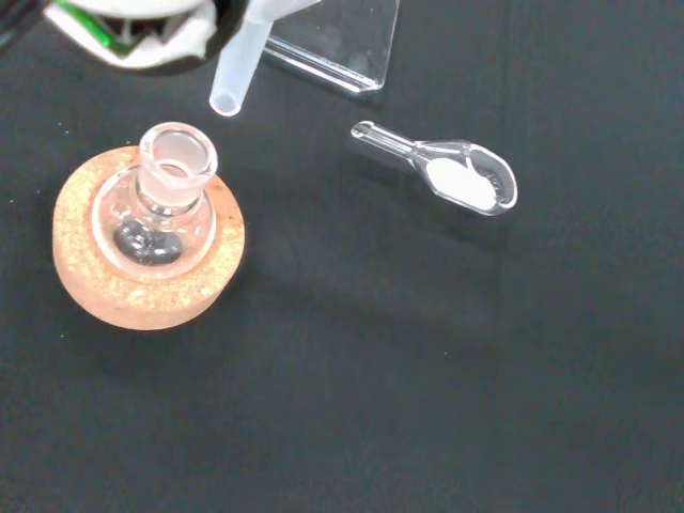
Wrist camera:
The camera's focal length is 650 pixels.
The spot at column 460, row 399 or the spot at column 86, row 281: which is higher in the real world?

The spot at column 86, row 281

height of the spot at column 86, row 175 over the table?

0.029 m

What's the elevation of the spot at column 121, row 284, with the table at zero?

0.028 m

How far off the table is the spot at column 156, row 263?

0.030 m

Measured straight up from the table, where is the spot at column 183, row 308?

0.027 m

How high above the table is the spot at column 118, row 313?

0.016 m

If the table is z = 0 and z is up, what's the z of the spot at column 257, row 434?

0.000 m

